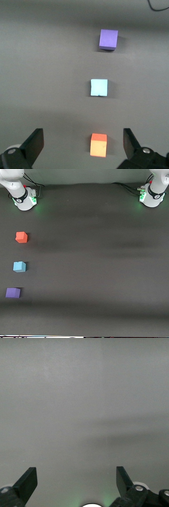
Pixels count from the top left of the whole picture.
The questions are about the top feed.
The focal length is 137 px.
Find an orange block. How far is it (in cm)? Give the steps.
Position in the image: (99, 145)
Opposite edges: (97, 156), (99, 134)
Apparent span = sqrt((99 - 97)**2 + (156 - 134)**2) = 22 px
Real span ~ 8.5 cm
Depth = focal length * real span / apparent span = 137 * 8.5 / 22 = 52.9 cm
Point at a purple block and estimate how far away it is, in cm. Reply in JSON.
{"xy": [108, 39], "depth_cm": 49.3}
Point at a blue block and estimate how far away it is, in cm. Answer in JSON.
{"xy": [99, 87], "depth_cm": 54.1}
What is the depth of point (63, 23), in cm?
56.3
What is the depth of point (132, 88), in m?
0.552
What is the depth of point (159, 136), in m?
0.552
